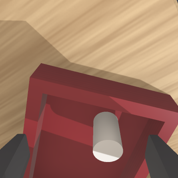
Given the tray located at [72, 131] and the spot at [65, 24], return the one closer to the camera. spot at [65, 24]
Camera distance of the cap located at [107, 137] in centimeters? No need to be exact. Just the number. 9
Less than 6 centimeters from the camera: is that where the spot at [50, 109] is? no
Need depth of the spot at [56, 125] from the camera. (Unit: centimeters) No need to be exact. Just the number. 12
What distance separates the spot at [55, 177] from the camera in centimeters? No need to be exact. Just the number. 14
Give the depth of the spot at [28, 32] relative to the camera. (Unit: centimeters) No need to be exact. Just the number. 9
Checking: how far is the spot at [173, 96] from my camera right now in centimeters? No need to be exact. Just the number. 11
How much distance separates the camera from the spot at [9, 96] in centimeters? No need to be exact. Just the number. 11
